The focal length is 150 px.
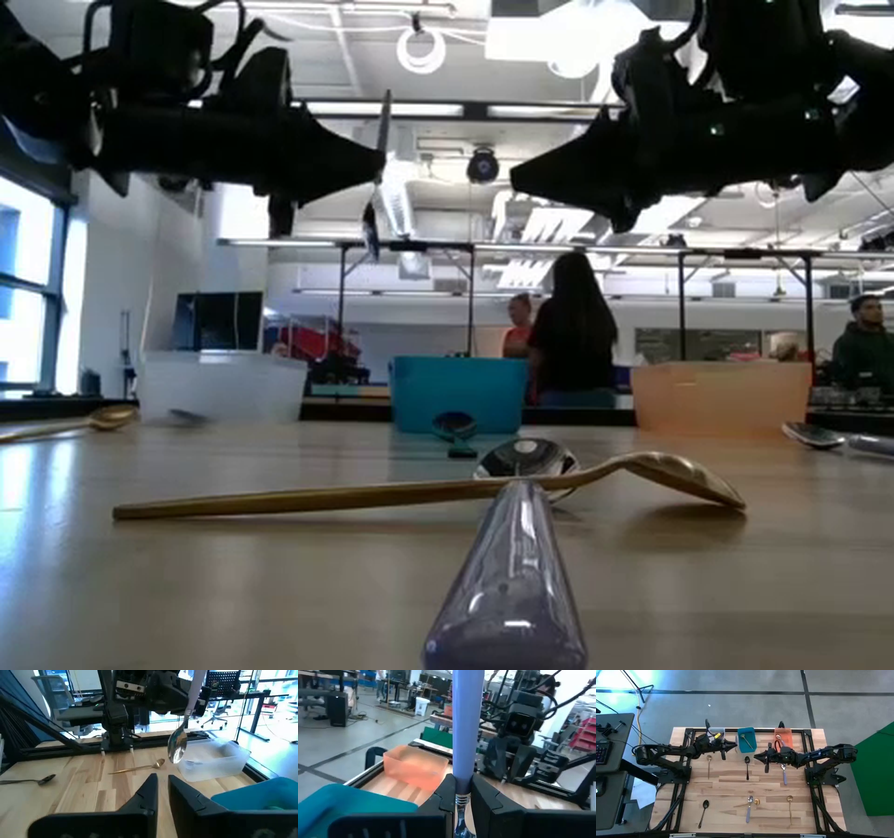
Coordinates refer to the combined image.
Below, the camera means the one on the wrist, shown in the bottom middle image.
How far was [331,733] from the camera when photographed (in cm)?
254.6

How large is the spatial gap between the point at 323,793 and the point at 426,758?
0.318 m

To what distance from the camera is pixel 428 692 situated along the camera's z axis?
17.159ft

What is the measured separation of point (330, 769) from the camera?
5.652ft

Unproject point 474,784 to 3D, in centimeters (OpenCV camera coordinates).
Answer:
(1.5, 1.7, 8.6)

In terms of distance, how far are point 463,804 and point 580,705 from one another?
563.7cm

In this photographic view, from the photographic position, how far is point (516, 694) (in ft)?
0.987

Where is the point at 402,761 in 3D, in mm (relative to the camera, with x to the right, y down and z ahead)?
(-164, 21, 550)

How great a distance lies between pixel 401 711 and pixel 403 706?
0.260 metres

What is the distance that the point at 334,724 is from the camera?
9.583ft

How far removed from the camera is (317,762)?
177.5cm

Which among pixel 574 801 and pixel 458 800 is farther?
pixel 574 801

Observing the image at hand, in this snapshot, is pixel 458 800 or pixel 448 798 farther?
pixel 458 800

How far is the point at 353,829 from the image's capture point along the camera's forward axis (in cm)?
3.5

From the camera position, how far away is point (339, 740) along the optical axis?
94.19 inches

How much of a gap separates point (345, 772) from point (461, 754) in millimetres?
2058

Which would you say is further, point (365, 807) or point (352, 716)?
point (352, 716)
